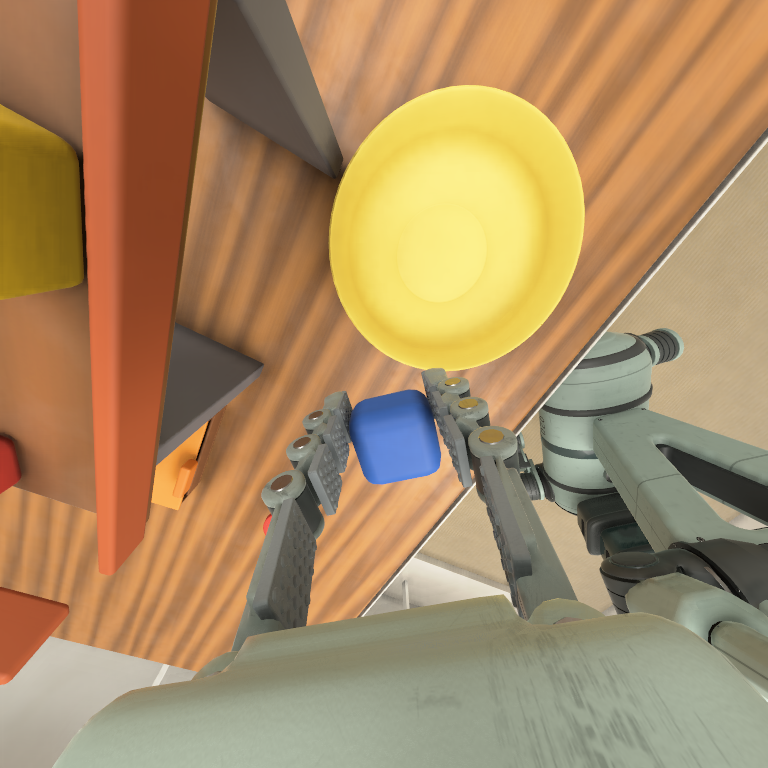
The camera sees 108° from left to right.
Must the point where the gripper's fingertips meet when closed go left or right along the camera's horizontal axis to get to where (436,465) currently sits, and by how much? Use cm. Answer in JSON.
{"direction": "right", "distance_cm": 2.6}

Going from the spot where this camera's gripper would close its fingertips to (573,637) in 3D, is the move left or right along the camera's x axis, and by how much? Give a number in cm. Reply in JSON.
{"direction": "right", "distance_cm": 2.0}

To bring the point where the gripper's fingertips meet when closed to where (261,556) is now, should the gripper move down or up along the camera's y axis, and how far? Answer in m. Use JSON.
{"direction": "down", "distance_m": 0.030}

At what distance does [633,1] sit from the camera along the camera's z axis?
26.7 centimetres

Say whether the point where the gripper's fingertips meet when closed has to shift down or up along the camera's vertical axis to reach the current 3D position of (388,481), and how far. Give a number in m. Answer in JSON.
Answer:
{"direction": "down", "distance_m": 0.038}

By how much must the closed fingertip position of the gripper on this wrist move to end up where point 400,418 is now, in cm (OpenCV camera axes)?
(0.6, 0.2, -1.2)

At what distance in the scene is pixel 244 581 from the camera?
23.85 inches

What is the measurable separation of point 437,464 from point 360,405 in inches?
2.07

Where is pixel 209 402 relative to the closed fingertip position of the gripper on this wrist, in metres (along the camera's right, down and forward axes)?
(-0.184, 0.004, 0.137)

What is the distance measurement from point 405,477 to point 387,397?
0.146ft

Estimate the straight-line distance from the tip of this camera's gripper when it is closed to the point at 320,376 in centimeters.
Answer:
28.8

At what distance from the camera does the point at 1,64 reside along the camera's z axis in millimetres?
88

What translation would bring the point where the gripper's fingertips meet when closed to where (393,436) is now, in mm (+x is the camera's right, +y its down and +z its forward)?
(2, 11, -11)

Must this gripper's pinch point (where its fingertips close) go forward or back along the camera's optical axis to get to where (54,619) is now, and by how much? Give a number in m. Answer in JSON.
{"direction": "forward", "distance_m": 0.021}

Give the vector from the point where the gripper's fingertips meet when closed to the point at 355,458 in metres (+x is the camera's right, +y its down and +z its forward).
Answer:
(-0.052, 0.114, 0.328)

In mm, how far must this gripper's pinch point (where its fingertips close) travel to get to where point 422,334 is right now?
240

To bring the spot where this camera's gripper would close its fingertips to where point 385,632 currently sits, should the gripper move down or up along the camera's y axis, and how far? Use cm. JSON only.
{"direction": "down", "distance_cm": 2.2}

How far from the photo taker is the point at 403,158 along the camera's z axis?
0.950 ft

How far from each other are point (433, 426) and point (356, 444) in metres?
0.041

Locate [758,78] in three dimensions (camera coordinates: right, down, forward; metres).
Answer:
(0.393, -0.321, 0.288)
